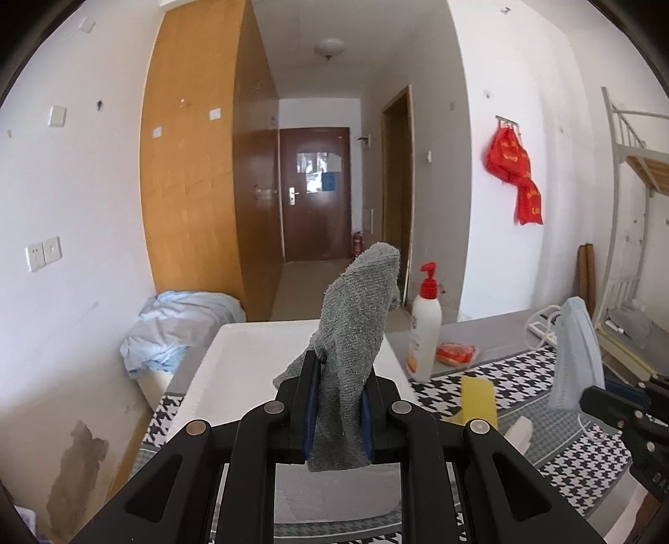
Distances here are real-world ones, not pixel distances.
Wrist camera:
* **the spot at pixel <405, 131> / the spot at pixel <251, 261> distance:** 1.97 m
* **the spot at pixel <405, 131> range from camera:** 2.17 m
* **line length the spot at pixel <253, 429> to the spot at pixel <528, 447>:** 0.39 m
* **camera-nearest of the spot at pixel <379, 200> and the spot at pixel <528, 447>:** The spot at pixel <528, 447>
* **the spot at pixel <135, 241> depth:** 1.07 m
